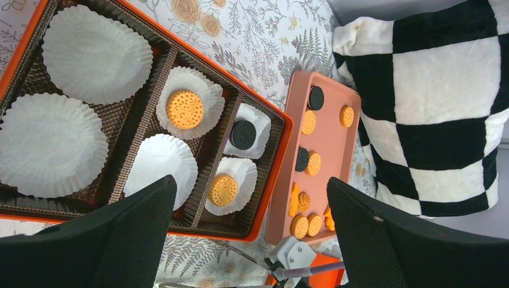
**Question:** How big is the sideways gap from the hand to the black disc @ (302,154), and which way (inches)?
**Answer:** 3.5 in to the right

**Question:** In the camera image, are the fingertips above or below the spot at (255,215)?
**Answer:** above

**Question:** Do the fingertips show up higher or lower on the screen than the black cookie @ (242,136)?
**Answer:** lower

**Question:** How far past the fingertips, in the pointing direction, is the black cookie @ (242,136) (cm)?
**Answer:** 18.4 cm

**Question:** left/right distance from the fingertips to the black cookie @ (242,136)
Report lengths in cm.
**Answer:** 1.8 cm to the left

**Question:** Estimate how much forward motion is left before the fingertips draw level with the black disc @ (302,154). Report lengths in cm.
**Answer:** 21.8 cm

